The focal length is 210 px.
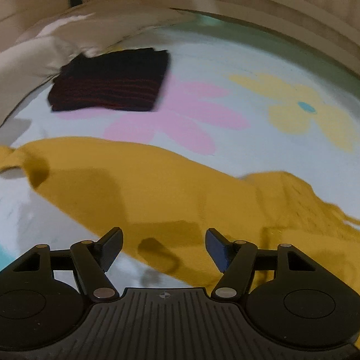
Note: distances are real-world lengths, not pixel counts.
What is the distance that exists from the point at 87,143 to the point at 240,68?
383 mm

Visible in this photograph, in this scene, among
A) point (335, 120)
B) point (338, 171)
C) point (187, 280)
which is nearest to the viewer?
point (187, 280)

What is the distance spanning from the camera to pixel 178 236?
175 mm

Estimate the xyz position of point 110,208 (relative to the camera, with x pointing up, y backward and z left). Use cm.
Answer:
(-2.6, -18.7, 6.5)

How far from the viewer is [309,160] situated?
0.266m

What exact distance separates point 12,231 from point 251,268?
0.217 meters

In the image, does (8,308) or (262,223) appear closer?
(8,308)

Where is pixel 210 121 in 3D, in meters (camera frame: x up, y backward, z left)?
(0.084, -0.286, -0.045)

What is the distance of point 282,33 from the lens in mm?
646

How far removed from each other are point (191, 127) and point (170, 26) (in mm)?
590

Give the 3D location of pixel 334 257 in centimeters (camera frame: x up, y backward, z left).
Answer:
(-8.3, -17.1, -17.5)

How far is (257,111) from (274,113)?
0.034 metres

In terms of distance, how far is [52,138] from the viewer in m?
0.228

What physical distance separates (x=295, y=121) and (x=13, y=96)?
51.2 centimetres

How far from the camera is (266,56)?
0.516 meters

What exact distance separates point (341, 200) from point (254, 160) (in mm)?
148

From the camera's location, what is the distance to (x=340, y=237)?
0.612 feet

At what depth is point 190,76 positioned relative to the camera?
366mm

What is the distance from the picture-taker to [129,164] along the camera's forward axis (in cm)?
21.4

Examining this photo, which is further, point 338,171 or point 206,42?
point 206,42

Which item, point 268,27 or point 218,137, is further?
point 268,27

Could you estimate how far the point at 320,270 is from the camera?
0.068 meters

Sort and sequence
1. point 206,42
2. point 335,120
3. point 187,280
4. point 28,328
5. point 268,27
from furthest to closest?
point 268,27
point 206,42
point 335,120
point 187,280
point 28,328
